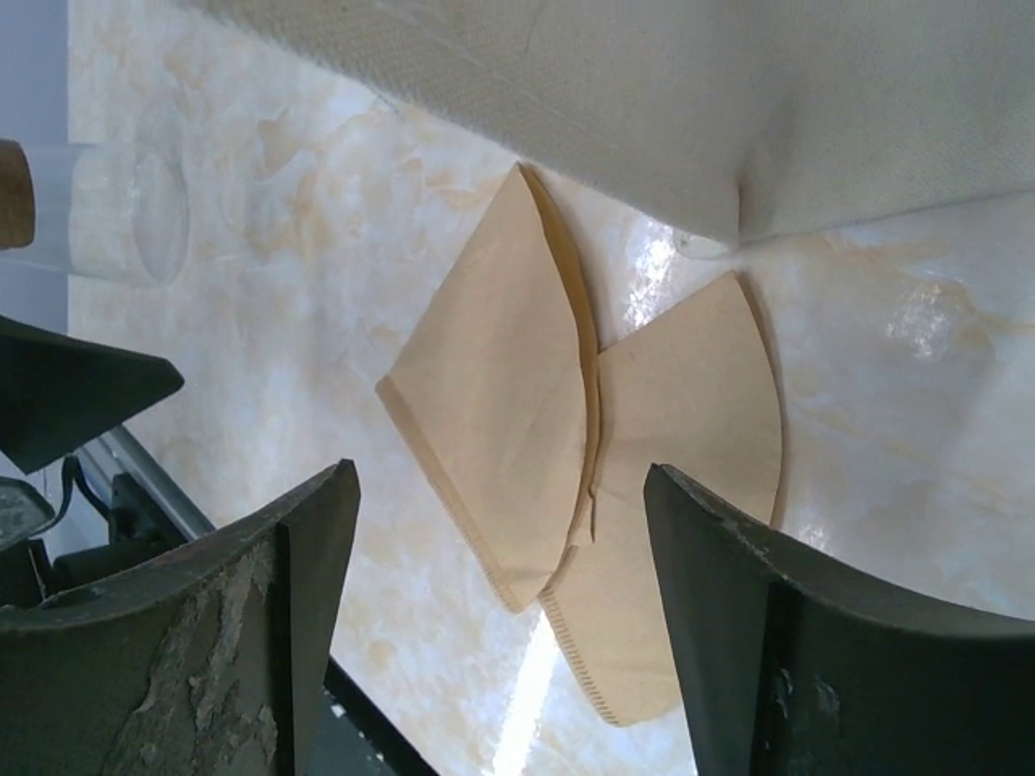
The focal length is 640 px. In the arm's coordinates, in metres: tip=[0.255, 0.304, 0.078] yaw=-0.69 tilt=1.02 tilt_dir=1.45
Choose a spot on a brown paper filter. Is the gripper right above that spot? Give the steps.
Brown paper filter: at (490, 396)
Going straight down, the gripper lands at: (635, 448)
Gap right in the image: about -0.062 m
Gap up in the image: about 0.012 m
Image right, in the arm's axes = (cos(yaw), sin(yaw)) = (cos(-0.69), sin(-0.69)) = (0.771, -0.637)
Image up, in the arm's axes = (-sin(yaw), cos(yaw)) = (0.637, 0.771)
Move = gap right * image right + gap up * image up = -0.062 * (0.771, -0.637) + 0.012 * (0.637, 0.771) = (-0.040, 0.049) m
Target = tip + move = (0.255, 0.304) + (-0.040, 0.049) = (0.215, 0.353) m
Distance to move = sqrt((-0.040)^2 + 0.049^2) = 0.063 m
Lined up (within 0.02 m)? 0.063 >= 0.02, so no
